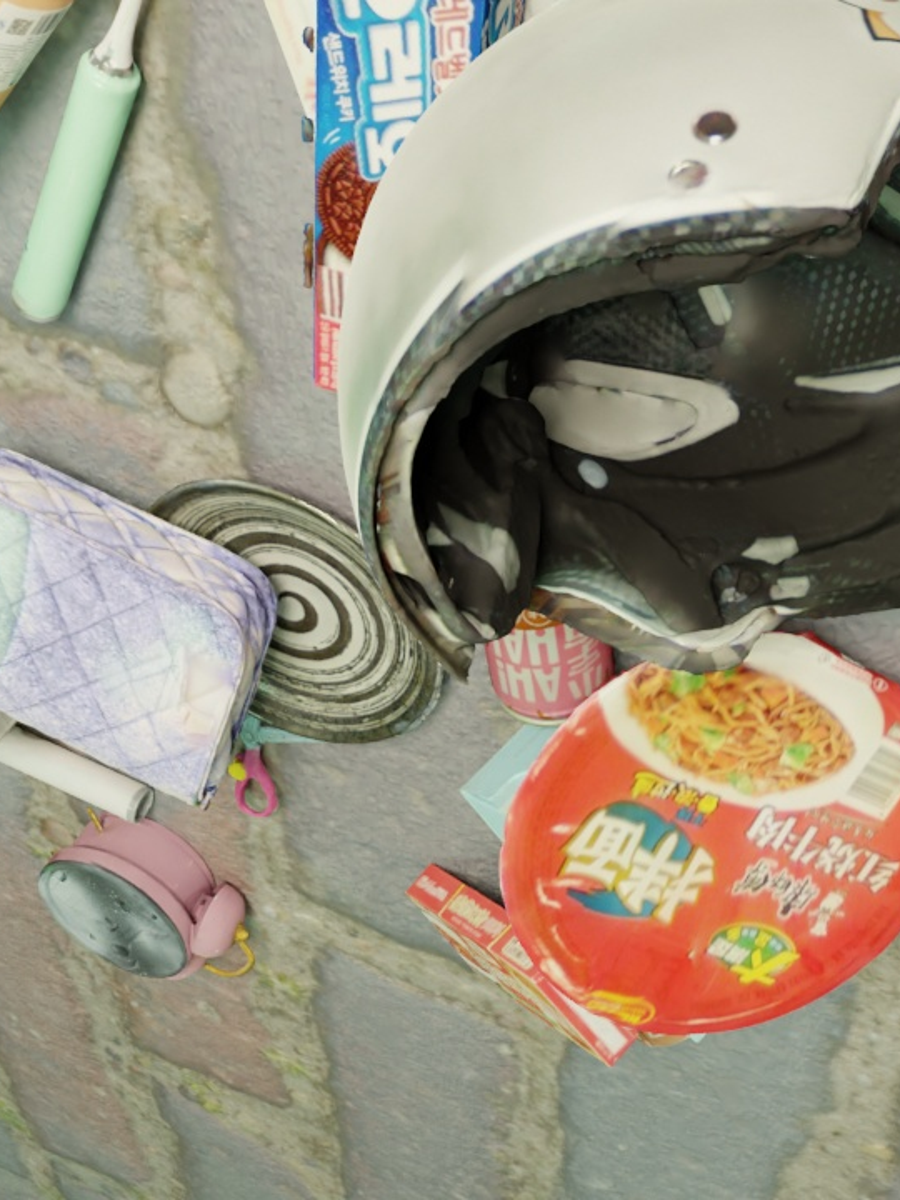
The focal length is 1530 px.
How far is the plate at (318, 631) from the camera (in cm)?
79.2
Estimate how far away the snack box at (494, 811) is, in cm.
75.1
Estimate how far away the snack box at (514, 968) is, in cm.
85.0
